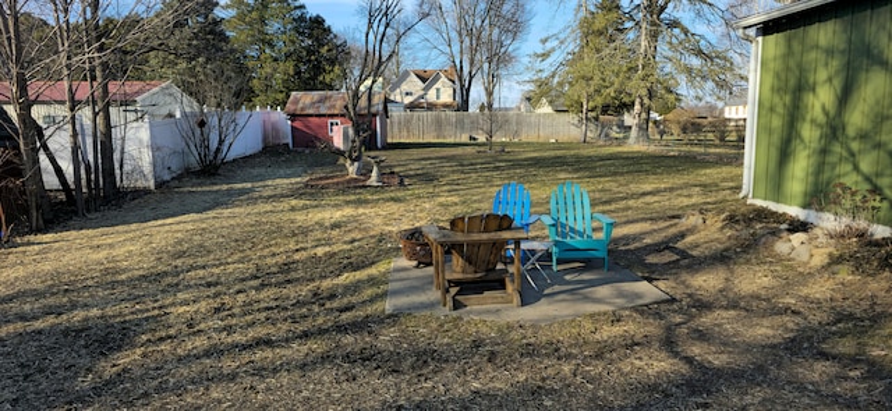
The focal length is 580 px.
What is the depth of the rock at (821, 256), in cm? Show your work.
Endpoints: (808, 265), (835, 249)
Real span: about 29.2 cm
Span in pixels = sqrt((835 - 808)^2 + (265 - 249)^2) = 31 px
Distance from the camera = focal length * real span / span in pixels = 580 * 29.2 / 31 = 546.3 cm
